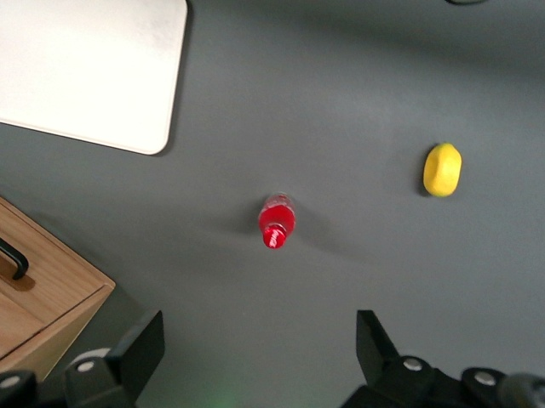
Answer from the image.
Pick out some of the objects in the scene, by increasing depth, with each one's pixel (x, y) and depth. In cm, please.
1. red bottle: [277, 218], 43.1 cm
2. wooden drawer box: [43, 311], 47.2 cm
3. yellow object: [443, 164], 51.0 cm
4. white rectangular board: [105, 72], 54.6 cm

